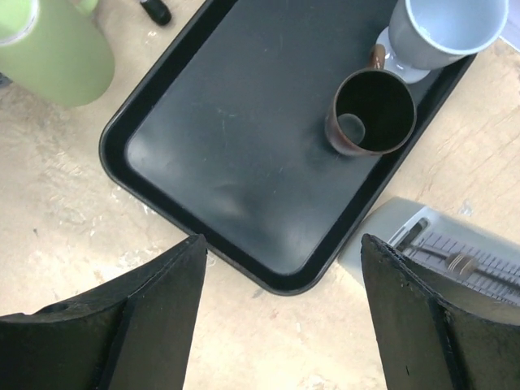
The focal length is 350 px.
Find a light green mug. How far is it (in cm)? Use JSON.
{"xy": [36, 36], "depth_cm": 24.3}
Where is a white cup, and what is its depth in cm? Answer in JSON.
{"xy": [440, 30], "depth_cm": 32.2}
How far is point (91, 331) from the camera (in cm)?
6.2
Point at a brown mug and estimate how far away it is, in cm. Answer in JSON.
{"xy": [371, 114], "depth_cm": 33.1}
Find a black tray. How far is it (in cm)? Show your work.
Location: (215, 150)
Opposite edges: (178, 36), (385, 184)
Size in pixels = sqrt((385 - 178)^2 + (184 - 36)^2) = 254 px
Real size ≈ 23.8 cm
Depth = focal length * real size / size in pixels = 350 * 23.8 / 254 = 32.8 cm
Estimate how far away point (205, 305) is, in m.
0.344
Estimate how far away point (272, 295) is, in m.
0.350
